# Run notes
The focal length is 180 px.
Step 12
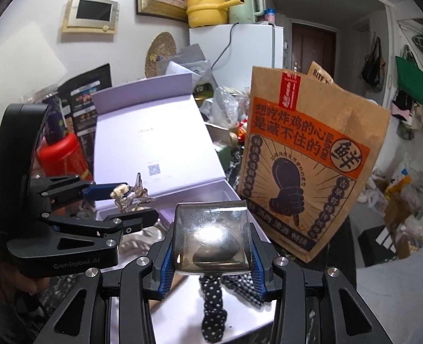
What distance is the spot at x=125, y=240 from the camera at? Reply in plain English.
It's about 21.9 cm away.
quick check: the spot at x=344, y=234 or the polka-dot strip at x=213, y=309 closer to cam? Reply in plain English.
The polka-dot strip at x=213, y=309 sits closer.
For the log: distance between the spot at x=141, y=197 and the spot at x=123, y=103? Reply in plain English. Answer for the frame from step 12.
Straight line: 26.9 cm.
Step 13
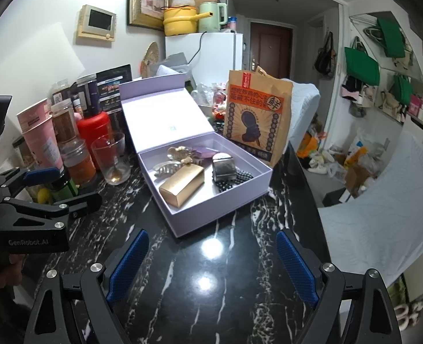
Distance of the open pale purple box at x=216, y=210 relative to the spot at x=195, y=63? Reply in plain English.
Close to 104.4 cm.
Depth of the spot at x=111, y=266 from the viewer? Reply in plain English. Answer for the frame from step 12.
Depth: 9.4 cm.
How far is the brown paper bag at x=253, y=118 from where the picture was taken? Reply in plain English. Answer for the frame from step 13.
Maybe 40.7 cm.
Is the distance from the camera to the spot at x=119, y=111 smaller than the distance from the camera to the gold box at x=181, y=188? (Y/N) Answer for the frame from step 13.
N.
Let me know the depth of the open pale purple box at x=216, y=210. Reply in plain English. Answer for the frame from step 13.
The camera is 30.8 cm from the open pale purple box at x=216, y=210.
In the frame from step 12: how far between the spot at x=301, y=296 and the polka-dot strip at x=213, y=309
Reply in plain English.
That's roughly 15.3 cm.
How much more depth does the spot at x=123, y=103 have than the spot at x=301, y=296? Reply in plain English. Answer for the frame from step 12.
Roughly 28.3 cm.
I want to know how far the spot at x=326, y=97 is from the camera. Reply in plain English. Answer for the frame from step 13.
Estimated at 173.8 cm.
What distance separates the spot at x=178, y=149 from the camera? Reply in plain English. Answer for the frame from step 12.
Estimated at 30.5 cm.
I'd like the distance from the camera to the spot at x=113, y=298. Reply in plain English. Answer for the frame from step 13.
Approximately 5.6 cm.
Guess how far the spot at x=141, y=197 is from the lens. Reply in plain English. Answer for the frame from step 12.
The camera is 16.6 cm from the spot at x=141, y=197.
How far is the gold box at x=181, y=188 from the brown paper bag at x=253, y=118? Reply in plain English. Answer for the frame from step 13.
Approximately 23.9 cm.
